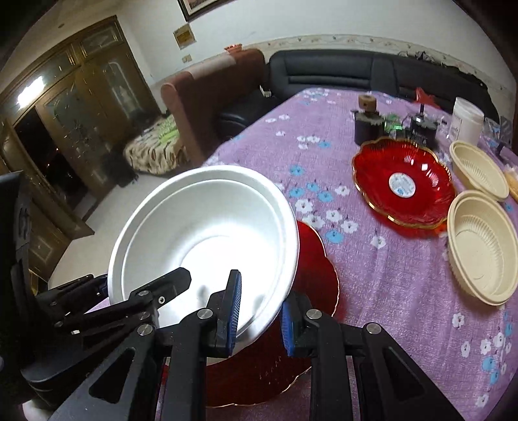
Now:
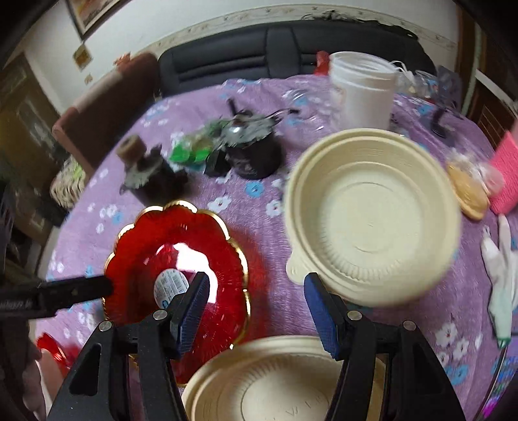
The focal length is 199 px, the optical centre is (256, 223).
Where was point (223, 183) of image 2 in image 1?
hidden
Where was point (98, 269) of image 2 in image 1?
[313, 169]
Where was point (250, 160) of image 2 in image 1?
[426, 138]
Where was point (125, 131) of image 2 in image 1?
[234, 111]
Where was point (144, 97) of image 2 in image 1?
[251, 88]
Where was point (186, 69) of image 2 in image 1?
[297, 73]
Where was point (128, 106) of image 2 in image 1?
[236, 91]
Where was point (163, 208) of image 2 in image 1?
[397, 140]
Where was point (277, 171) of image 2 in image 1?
[435, 150]
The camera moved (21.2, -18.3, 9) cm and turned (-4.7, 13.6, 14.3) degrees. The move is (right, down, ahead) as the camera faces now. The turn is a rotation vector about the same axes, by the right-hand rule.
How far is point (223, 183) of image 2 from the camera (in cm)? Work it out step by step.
In image 1: hidden, so can't triangulate
Depth ≈ 22.9 cm
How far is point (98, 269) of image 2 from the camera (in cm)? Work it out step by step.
In image 1: (313, 169)
Lens distortion: too large to triangulate
Depth ≈ 20.7 cm
